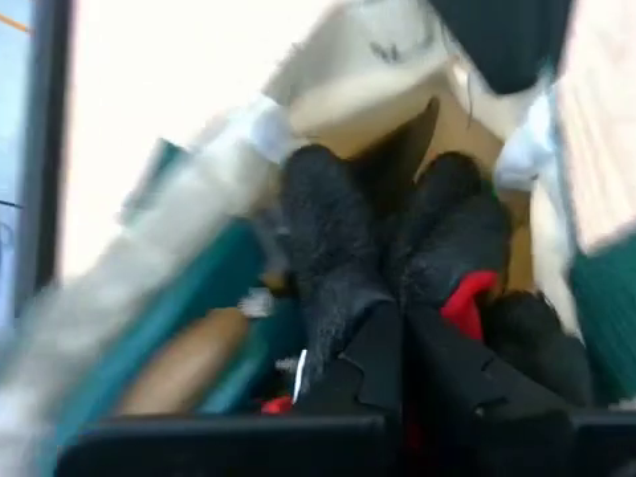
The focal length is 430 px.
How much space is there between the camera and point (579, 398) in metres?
0.08

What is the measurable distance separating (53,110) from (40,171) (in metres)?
0.05

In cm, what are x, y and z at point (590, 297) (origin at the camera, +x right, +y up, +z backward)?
(5.9, -1.3, -8.8)

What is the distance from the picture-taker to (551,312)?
9.4 cm

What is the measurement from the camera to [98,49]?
0.33m

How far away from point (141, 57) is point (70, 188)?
105 millimetres

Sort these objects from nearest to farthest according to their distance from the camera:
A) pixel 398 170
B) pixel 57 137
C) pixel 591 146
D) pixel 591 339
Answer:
1. pixel 591 339
2. pixel 398 170
3. pixel 591 146
4. pixel 57 137

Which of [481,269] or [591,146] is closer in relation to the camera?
[481,269]

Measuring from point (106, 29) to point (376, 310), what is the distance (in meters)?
0.33

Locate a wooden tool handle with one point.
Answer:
(188,365)

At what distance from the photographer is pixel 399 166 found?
0.13 meters

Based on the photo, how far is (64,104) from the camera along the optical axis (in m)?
0.33

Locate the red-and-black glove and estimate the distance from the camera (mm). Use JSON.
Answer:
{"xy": [367, 239], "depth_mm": 111}

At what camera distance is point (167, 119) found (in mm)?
291

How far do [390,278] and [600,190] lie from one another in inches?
5.47

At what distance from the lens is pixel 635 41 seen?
0.19m

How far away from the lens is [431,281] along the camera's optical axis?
99 mm

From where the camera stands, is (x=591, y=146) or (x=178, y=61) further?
(x=178, y=61)

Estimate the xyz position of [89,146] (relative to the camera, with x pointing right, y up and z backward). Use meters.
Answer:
(-0.160, 0.065, -0.318)
